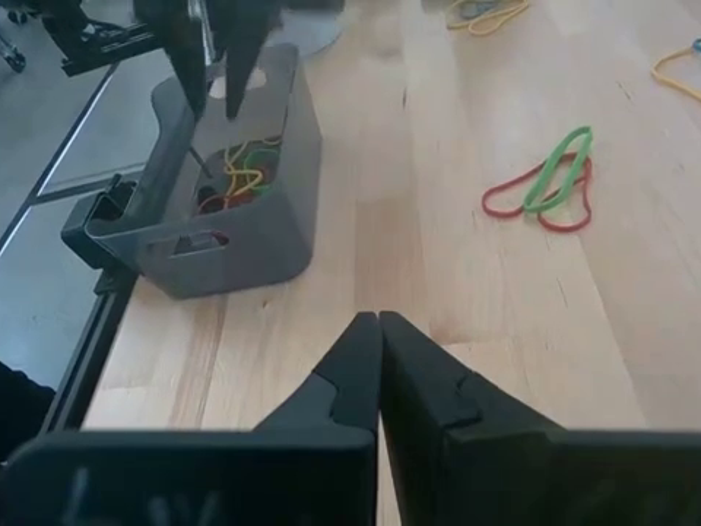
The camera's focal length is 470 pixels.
**Question:** What's the distance from my viewpoint to the spot at pixel <41, 211> in metres?
**Answer:** 2.31 metres

**Question:** What's the z-distance of the spot at pixel <619, 171> from the camera in metres?
**Answer:** 0.31 metres

**Question:** The spot at pixel <568, 184> — depth in metres?
**Answer:** 0.31 metres

**Question:** The spot at pixel <21, 344> — depth in metres?
**Answer:** 1.71 metres

